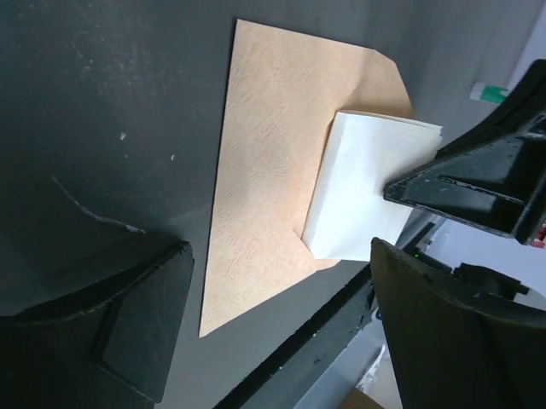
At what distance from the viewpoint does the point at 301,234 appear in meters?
0.230

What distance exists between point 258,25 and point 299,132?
61mm

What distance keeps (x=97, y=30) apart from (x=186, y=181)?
2.40 inches

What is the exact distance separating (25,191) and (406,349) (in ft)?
0.406

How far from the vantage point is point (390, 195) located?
220 millimetres

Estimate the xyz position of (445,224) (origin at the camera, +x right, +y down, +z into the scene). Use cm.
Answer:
(34.3, 4.0, 67.5)

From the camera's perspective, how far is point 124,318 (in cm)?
8.6

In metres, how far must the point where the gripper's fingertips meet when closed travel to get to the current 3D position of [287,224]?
0.062

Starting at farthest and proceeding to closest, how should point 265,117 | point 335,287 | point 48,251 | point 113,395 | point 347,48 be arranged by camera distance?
point 335,287 > point 347,48 > point 265,117 > point 48,251 > point 113,395

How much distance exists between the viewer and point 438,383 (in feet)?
0.276

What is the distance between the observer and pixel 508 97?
0.210 m

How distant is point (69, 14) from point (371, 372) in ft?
2.739

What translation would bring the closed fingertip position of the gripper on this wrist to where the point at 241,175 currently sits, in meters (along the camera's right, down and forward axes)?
(-0.018, -0.033, 0.009)

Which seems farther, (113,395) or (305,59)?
(305,59)

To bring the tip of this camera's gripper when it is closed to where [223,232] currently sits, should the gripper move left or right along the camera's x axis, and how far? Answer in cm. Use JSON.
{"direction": "left", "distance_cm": 2.8}

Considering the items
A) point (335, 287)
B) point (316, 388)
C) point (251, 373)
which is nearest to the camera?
point (251, 373)

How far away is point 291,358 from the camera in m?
0.330

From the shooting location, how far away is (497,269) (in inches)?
28.73

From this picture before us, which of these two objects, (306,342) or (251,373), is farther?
(306,342)

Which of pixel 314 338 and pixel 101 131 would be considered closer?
pixel 101 131

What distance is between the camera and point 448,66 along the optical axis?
0.987 ft

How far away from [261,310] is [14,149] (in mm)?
184

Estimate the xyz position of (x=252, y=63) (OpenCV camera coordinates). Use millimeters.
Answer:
(-10, -57, 133)

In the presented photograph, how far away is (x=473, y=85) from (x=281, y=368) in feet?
1.262

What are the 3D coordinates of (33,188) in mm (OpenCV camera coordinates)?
(-70, -5, 94)

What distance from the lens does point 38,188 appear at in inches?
3.75

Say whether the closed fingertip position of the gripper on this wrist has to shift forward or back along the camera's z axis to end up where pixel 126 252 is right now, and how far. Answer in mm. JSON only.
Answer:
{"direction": "back", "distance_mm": 21}
